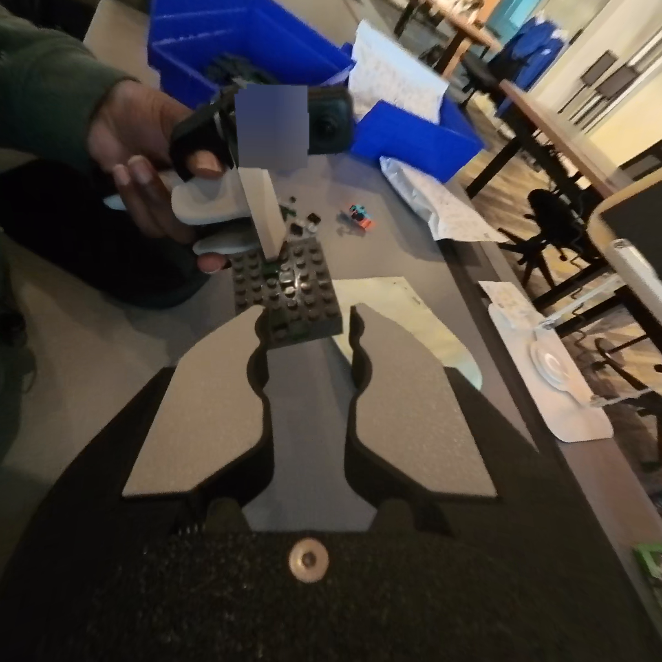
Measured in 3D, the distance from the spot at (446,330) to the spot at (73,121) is 42 cm.
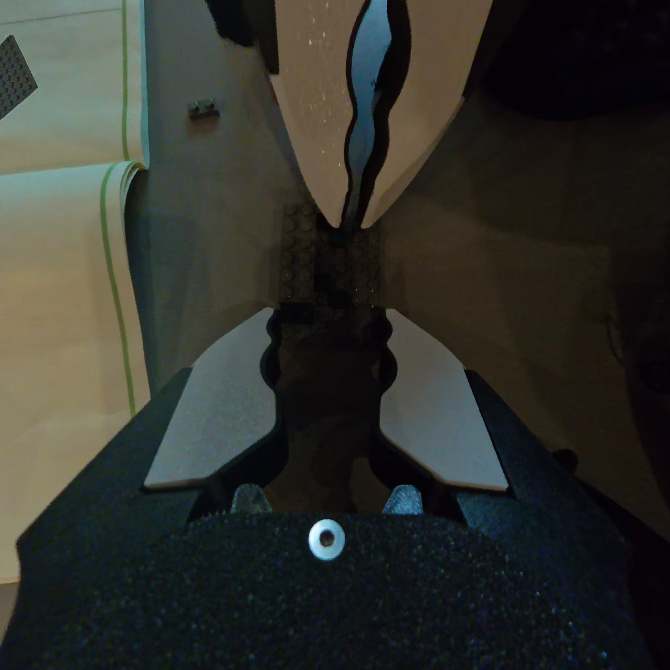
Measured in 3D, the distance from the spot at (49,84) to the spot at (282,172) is 14 cm.
